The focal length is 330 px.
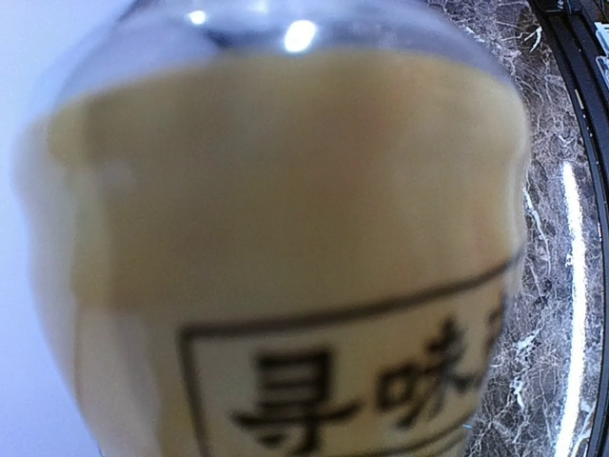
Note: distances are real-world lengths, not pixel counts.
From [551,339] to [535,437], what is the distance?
94 mm

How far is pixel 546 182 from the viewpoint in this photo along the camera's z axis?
0.266 metres

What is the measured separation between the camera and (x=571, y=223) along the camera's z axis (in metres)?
0.242

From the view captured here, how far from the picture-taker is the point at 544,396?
8.26 inches

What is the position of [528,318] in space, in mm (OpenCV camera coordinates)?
(217, 83, 244)

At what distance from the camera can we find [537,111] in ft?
0.943

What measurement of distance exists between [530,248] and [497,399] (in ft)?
0.485

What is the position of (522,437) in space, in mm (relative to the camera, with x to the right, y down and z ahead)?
(208, 191, 207)

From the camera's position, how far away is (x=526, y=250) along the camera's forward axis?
262mm

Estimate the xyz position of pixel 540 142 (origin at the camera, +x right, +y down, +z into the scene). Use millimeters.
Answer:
(267, -95, 280)

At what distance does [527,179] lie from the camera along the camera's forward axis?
0.918ft

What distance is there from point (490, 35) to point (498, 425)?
47.5cm

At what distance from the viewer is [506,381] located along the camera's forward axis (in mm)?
236

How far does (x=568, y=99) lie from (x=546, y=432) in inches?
14.01

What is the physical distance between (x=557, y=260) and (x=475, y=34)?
1.075 ft

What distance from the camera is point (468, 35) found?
1.207 feet

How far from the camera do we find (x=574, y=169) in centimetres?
25.1

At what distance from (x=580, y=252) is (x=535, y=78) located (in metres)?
0.219
